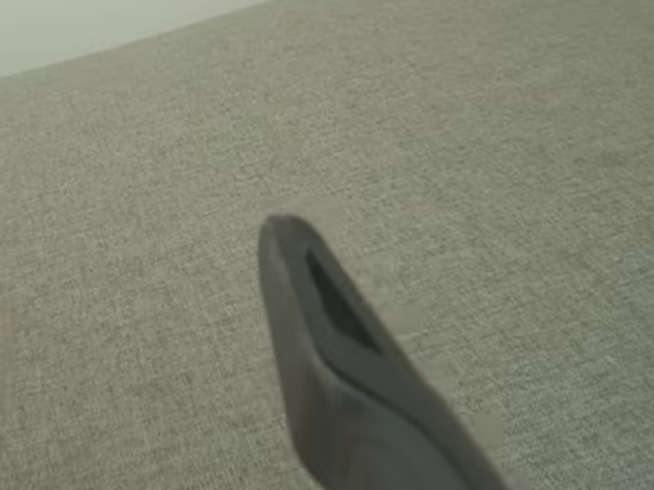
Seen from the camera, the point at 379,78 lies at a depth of 13.7 in.
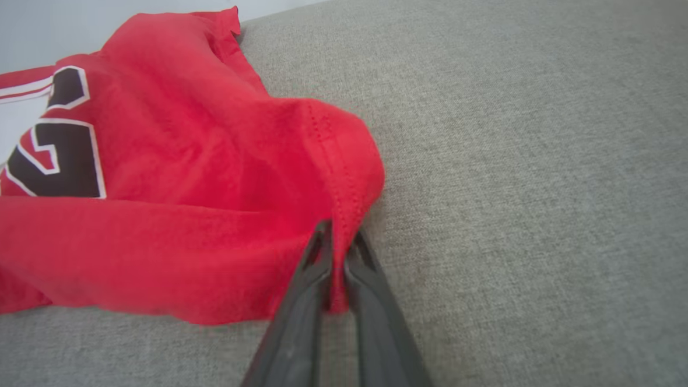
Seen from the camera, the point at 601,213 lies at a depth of 4.0 in.
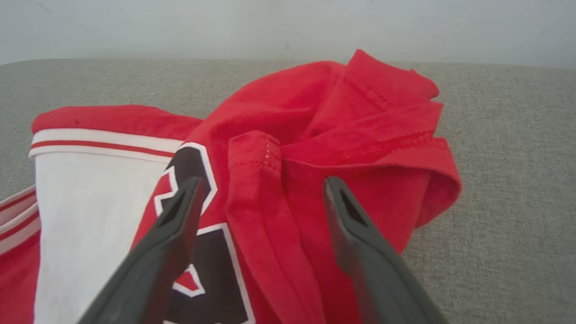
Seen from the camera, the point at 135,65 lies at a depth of 11.0 in.
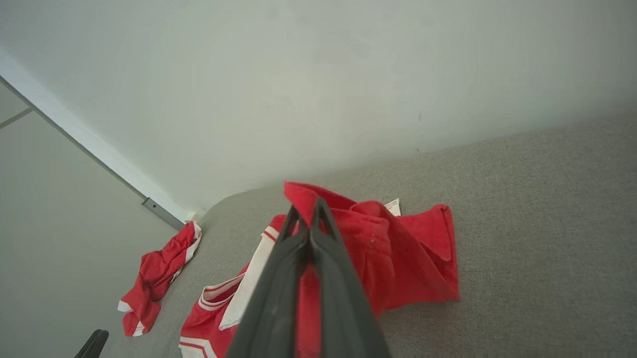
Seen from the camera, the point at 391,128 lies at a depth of 20.5 in.
